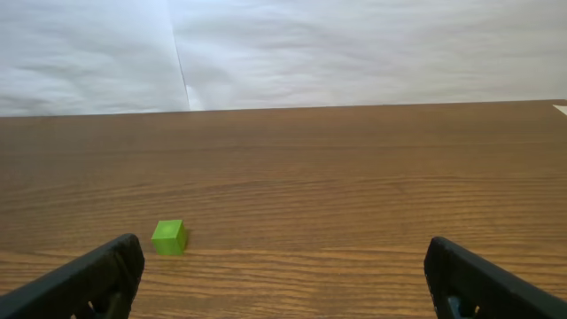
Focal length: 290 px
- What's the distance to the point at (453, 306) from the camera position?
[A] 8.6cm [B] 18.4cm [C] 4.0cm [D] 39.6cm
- A
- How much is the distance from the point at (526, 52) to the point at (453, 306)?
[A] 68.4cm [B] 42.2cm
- A
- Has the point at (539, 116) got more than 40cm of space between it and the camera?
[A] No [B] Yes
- B
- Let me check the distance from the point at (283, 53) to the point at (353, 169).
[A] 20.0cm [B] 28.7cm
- B
